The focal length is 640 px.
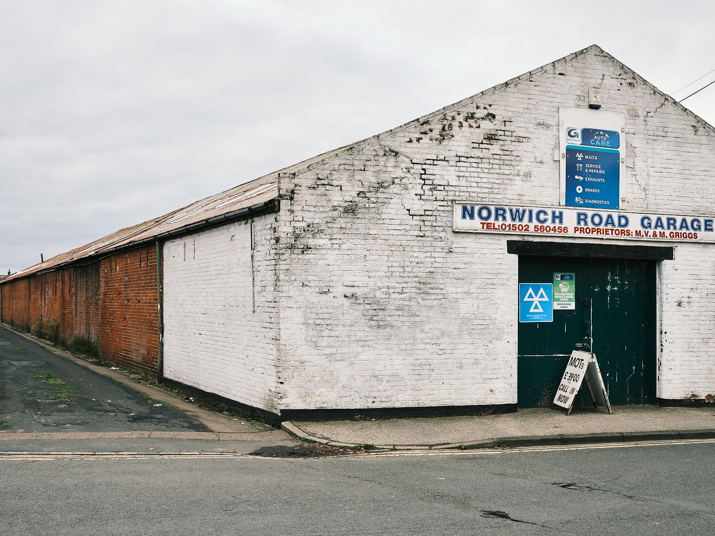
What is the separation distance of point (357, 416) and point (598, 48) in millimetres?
7548

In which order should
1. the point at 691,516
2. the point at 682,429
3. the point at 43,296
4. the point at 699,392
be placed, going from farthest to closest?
the point at 43,296, the point at 699,392, the point at 682,429, the point at 691,516

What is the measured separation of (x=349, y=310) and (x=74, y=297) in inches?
625

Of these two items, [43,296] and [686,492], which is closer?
[686,492]

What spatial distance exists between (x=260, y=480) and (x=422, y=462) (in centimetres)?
204

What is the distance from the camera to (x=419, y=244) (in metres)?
10.1

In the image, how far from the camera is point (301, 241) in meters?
9.62

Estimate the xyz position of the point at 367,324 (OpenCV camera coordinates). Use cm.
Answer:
(16, 87, 985)

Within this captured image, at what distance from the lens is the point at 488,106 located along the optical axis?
10.5 m

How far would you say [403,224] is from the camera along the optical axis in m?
10.0

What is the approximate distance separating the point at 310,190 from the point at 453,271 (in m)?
2.62

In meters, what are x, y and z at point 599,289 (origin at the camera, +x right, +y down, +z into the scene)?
(4.29, 0.38, 11.21)

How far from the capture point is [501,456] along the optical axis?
26.0ft

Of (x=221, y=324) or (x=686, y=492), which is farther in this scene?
(x=221, y=324)

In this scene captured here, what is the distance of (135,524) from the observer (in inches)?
199

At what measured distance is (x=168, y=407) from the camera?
11136 mm

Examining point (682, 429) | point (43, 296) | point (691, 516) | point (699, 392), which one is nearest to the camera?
point (691, 516)

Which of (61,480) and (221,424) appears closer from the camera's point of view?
(61,480)

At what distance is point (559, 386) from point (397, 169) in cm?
463

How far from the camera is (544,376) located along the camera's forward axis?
35.8ft

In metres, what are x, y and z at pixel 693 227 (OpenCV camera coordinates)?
(5.97, -0.73, 11.23)

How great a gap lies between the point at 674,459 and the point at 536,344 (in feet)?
11.3

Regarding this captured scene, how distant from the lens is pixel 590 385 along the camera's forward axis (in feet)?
34.7
